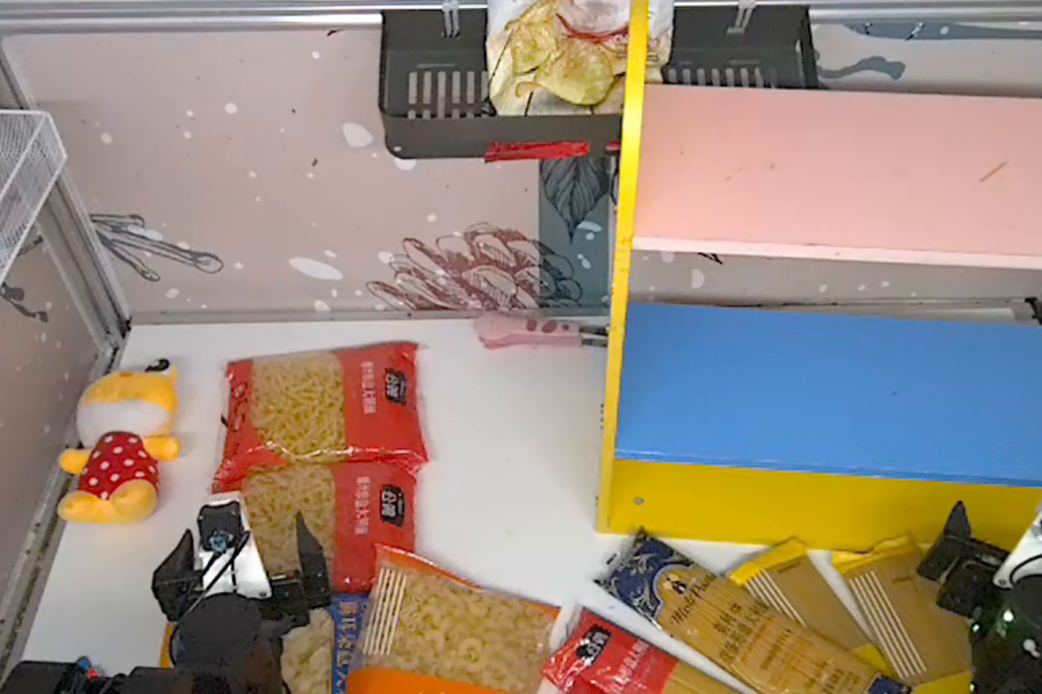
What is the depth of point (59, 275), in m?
1.17
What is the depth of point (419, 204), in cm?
115.2
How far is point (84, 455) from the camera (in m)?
1.05
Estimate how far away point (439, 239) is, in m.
1.20
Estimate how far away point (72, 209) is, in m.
1.14
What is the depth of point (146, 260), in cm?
121.5
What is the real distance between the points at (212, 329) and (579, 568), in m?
0.58
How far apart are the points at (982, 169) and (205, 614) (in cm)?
68.0
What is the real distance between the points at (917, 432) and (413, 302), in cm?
64.1
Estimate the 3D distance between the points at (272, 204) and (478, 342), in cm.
29.1
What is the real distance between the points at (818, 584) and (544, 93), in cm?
54.2
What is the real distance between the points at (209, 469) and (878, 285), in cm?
84.5
